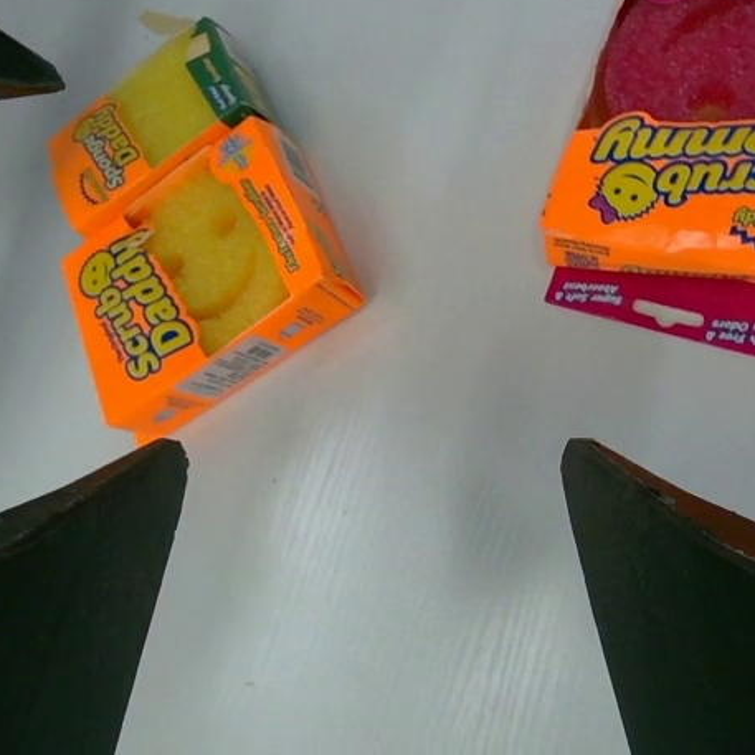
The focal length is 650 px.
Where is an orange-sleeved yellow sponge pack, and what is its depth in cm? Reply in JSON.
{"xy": [218, 271], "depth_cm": 30.8}
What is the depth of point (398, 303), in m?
0.31
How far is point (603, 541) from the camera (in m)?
0.12
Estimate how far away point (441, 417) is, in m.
0.29
